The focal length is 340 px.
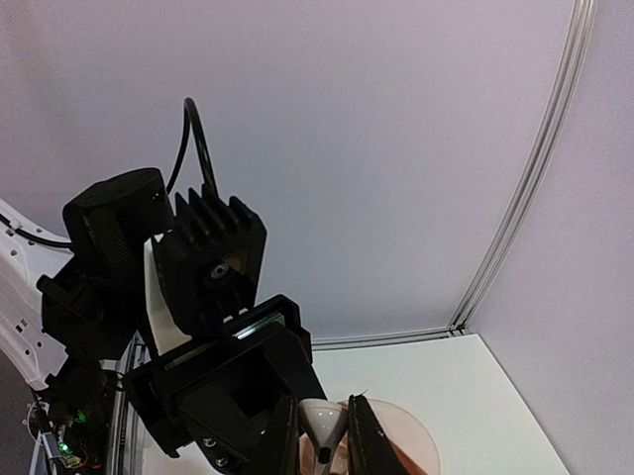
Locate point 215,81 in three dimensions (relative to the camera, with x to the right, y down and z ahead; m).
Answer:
(-0.134, -0.201, 0.394)

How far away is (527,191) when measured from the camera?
60.1 centimetres

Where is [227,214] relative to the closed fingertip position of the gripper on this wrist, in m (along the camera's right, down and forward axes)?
(-0.031, -0.060, 0.013)

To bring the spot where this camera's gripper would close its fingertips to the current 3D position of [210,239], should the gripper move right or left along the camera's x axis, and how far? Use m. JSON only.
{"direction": "left", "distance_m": 0.034}

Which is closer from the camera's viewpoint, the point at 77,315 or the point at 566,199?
the point at 77,315

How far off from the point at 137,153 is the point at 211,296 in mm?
392

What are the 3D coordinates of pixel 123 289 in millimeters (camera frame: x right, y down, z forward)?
(-122, 33, 186)

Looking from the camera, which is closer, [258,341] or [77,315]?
[258,341]

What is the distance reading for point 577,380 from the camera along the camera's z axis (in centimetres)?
44.7

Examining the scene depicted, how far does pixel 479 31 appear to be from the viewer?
42.6 centimetres

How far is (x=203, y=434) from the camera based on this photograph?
11.8cm

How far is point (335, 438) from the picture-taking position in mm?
81

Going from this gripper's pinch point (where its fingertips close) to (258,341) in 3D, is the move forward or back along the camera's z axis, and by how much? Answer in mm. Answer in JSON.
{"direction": "forward", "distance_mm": 58}

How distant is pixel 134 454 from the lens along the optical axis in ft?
1.166

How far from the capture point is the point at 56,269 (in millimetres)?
210

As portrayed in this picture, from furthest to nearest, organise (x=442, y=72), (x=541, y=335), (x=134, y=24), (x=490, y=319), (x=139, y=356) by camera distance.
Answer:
(x=490, y=319)
(x=541, y=335)
(x=139, y=356)
(x=442, y=72)
(x=134, y=24)

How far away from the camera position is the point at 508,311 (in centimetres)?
64.3

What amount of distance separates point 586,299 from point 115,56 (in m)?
0.819

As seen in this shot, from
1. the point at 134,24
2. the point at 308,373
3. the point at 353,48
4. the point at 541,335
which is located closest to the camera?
the point at 308,373

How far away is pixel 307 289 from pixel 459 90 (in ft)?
1.430

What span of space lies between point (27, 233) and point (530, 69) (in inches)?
29.35

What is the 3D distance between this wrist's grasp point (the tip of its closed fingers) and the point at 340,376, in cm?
51.1

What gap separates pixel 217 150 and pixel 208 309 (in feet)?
1.208

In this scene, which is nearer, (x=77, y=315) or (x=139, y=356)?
(x=77, y=315)

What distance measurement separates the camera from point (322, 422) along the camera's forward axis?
0.083 meters

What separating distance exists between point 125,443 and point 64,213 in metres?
0.385

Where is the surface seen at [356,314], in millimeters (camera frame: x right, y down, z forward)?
(78, 161, 685)
